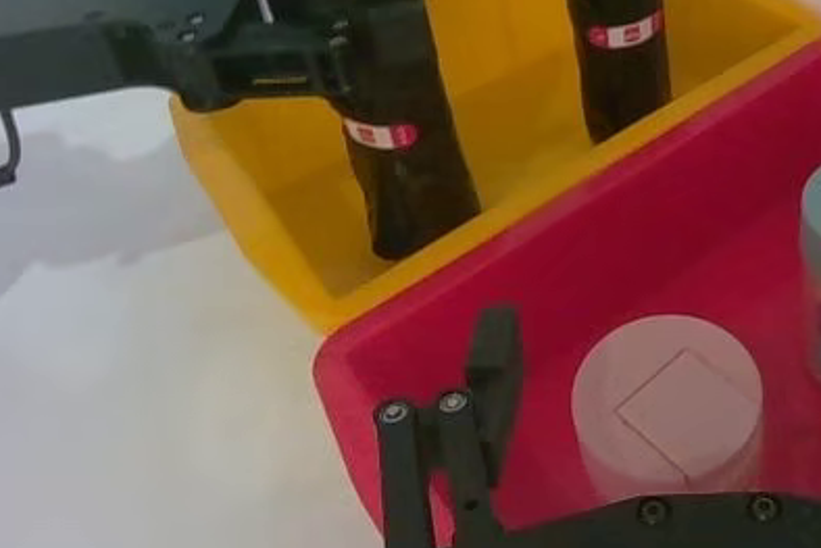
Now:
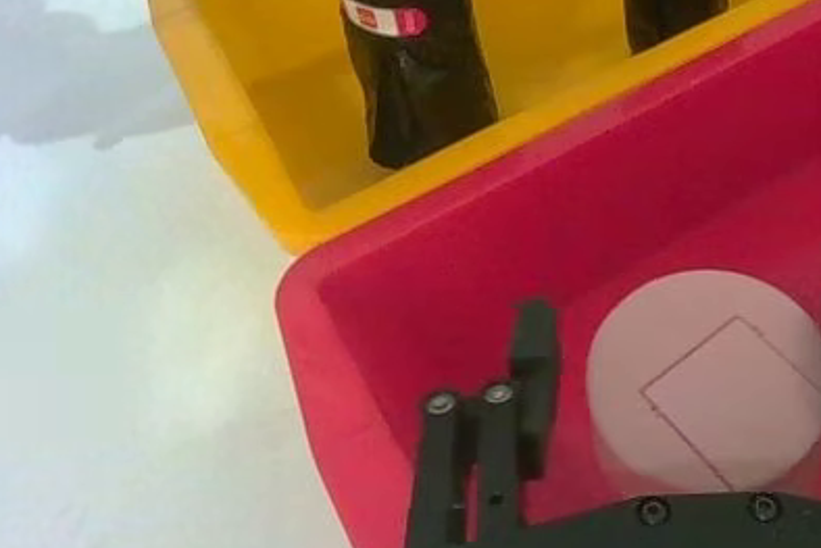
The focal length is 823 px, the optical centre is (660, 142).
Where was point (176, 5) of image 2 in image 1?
[202, 139]
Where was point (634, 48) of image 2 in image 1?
[593, 140]
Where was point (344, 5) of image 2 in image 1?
[346, 125]
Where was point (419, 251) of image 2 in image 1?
[426, 323]
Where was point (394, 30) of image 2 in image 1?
[390, 143]
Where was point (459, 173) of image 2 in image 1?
[454, 258]
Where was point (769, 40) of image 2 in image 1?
[701, 127]
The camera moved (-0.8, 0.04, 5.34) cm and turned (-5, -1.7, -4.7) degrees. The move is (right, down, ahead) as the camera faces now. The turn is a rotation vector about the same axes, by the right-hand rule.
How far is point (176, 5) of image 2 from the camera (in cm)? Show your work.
Match in image 1: (202, 139)
Lens distortion: small
With the camera's turn undone = (202, 139) rotated by (5, 1.7, 4.7) degrees = (235, 31)
Shift in x = 235 − 176 = 59 px
Pixels from centre = 235 − 660 = -425 px
Depth = (focal length × move right − pixels from centre × move ahead) ÷ shift = (823 × (-0.8) − (-425) × 5.34) ÷ 59 = (-658.4 − (-2269.5)) ÷ 59 = 1611.1 ÷ 59 = 27.3 cm
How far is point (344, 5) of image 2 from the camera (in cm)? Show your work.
Match in image 1: (346, 125)
Lens distortion: small
With the camera's turn undone = (346, 125) rotated by (5, 1.7, 4.7) degrees = (377, 29)
Shift in x = 377 − 344 = 33 px
Pixels from centre = 377 − 660 = -283 px
Depth = (focal length × move right − pixels from centre × move ahead) ÷ shift = (823 × (-0.8) − (-283) × 5.34) ÷ 33 = (-658.4 − (-1511.22)) ÷ 33 = 852.82 ÷ 33 = 25.8 cm
